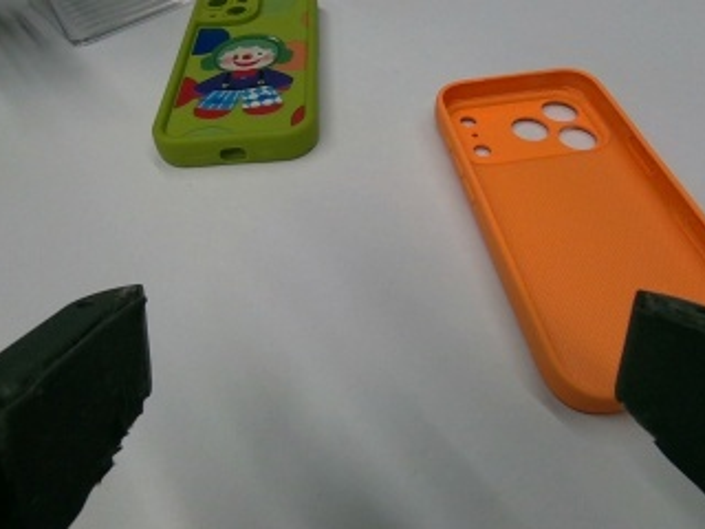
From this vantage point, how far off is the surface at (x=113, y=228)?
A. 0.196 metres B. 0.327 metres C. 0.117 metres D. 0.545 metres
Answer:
A
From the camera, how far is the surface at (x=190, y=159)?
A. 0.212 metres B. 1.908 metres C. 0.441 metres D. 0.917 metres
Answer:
A
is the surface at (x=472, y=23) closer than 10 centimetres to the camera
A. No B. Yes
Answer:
A
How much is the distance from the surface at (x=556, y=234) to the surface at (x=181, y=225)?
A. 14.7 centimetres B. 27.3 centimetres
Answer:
A
